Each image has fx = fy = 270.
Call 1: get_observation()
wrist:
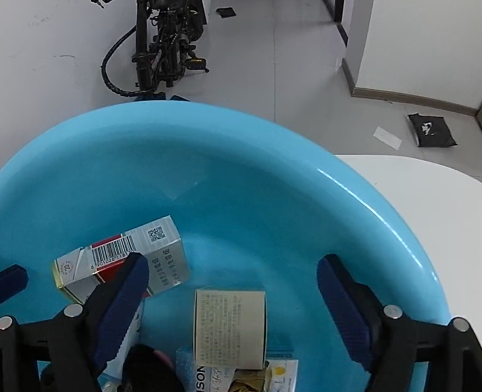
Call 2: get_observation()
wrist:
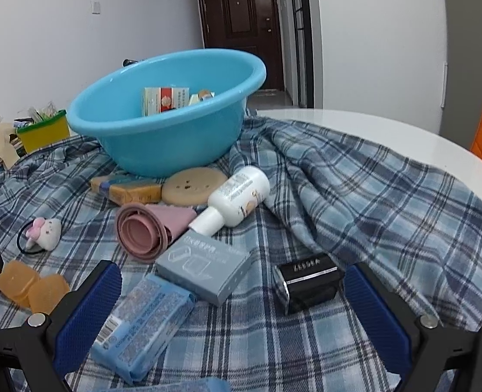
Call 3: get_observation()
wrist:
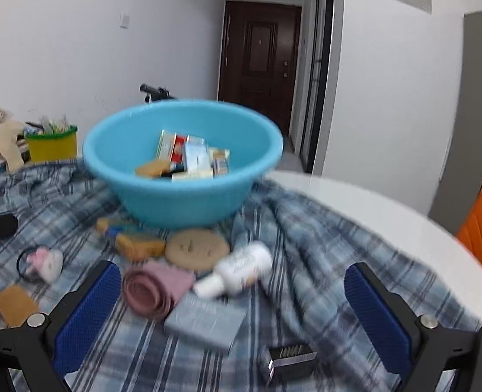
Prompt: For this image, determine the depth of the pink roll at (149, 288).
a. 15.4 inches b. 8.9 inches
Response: b

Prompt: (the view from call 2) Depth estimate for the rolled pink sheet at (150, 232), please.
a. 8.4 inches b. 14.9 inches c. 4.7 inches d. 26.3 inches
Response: a

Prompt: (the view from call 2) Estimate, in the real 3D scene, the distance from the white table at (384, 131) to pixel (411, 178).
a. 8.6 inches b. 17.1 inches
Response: a

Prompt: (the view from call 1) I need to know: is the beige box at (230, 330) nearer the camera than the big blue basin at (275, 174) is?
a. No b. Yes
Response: a

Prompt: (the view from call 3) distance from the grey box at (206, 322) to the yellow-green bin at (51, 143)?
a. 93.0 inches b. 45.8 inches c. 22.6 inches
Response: c

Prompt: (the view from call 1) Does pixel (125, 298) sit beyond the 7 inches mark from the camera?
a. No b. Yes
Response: a

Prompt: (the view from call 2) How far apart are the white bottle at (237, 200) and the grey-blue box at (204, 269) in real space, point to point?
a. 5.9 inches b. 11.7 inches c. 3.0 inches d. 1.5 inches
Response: c

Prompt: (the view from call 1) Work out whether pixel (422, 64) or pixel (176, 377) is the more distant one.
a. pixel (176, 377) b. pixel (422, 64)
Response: b

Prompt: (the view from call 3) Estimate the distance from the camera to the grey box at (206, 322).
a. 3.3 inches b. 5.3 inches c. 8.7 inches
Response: c

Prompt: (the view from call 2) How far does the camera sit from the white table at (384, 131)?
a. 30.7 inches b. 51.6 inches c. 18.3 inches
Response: c

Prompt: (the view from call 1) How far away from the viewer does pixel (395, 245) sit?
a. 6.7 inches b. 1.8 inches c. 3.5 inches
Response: c

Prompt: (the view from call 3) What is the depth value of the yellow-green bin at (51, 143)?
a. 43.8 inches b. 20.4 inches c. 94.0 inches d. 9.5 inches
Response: b

